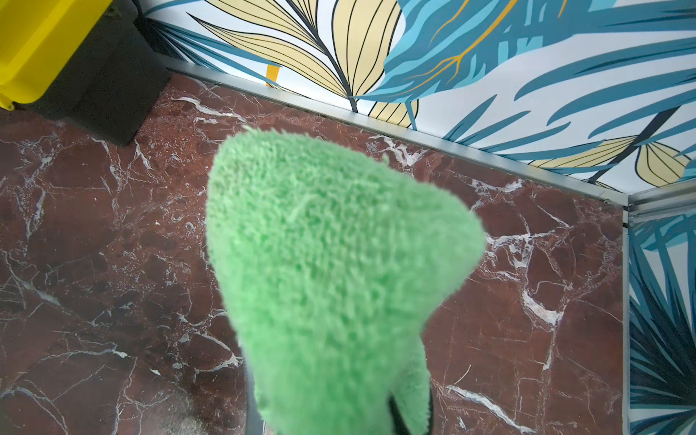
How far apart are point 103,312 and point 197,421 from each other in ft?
0.623

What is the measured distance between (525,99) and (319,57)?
0.292 m

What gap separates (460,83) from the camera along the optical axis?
1.104ft

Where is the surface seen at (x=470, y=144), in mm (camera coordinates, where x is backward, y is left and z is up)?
(-441, -233, 116)

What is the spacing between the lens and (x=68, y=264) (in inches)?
13.70

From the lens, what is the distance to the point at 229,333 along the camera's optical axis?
1.117ft

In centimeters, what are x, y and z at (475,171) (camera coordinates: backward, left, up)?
(-41.2, -22.6, 6.7)

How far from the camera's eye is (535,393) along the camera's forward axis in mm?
345

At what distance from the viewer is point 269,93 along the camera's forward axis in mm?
438

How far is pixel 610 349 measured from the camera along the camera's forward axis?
0.364 m

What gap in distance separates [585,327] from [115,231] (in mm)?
717

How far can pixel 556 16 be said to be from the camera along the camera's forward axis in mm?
242

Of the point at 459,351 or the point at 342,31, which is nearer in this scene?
the point at 342,31

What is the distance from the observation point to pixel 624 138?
1.125 feet

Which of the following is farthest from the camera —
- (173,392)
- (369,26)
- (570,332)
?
(570,332)

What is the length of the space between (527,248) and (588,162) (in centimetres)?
16.8

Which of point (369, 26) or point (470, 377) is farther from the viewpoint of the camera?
point (470, 377)

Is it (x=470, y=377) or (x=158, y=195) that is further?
(x=158, y=195)

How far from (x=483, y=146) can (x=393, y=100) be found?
18.2 centimetres

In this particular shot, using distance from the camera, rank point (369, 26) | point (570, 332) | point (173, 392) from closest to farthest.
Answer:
point (369, 26) → point (173, 392) → point (570, 332)

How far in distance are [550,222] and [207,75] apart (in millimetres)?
635

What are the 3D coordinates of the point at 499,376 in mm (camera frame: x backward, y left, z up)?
(-348, -224, -216)

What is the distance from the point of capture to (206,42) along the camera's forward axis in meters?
0.395
